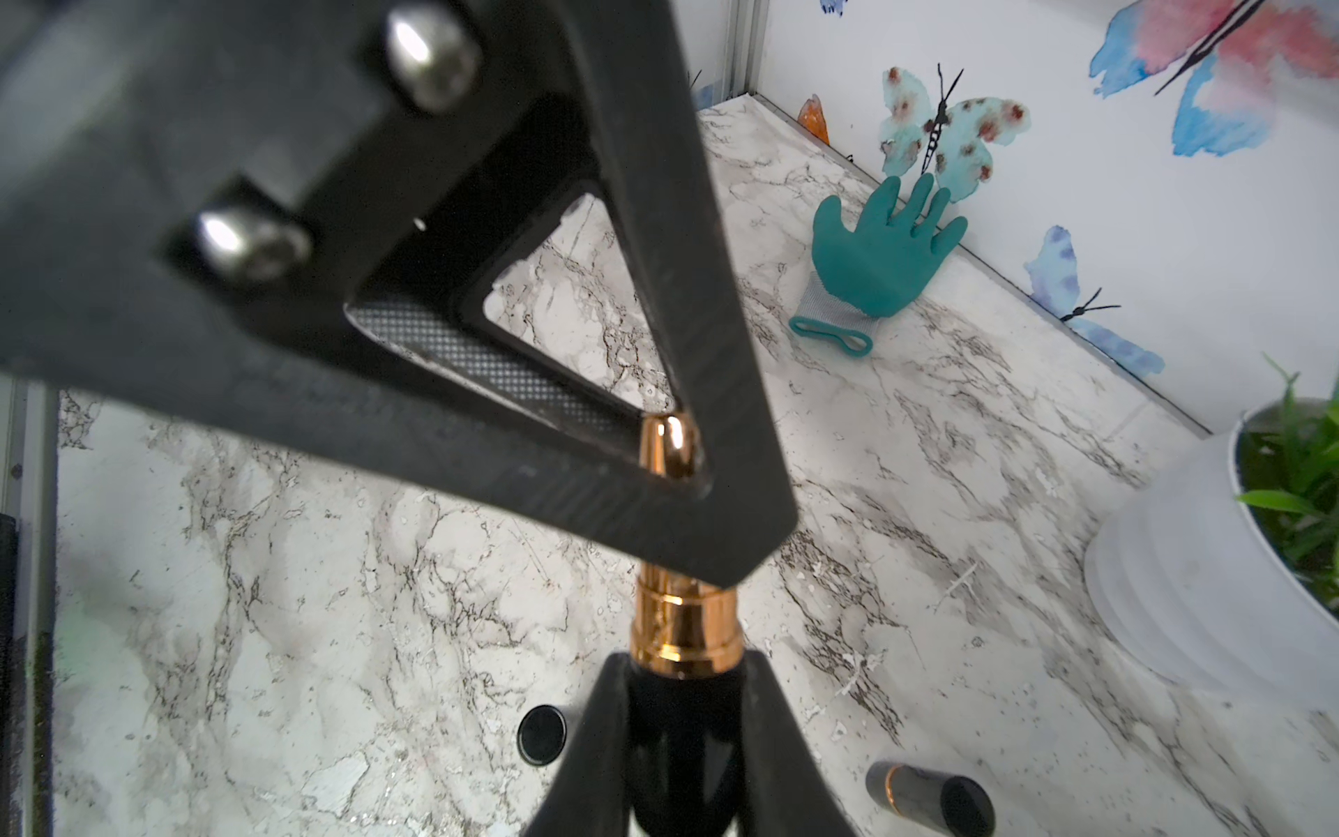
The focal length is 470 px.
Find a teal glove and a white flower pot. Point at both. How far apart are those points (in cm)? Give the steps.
Teal glove: pixel (876, 266), depth ≈ 41.3 cm
White flower pot: pixel (1201, 602), depth ≈ 21.4 cm
Gap in the image plane ≈ 21.2 cm
Depth gap = 41.3 - 21.4 = 19.9 cm
Straight-line distance = √(gap in the image plane² + depth gap²) = √(21.2² + 19.9²) = 29.1 cm
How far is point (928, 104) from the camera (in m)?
0.447
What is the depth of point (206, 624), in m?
0.274
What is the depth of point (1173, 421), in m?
0.357
